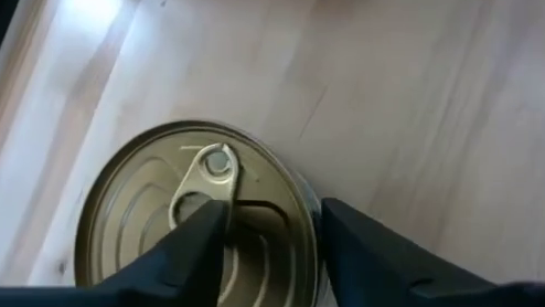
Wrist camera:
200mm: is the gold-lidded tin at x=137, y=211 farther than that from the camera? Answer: nope
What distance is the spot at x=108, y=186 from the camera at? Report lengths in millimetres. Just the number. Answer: 108
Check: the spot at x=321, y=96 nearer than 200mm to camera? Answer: yep
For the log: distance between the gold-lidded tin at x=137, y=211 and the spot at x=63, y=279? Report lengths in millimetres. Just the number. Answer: 67
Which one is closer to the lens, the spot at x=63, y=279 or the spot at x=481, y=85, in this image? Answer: spot at x=481, y=85
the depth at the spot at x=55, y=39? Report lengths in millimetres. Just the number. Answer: 153
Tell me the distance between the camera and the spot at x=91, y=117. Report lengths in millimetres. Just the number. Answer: 143
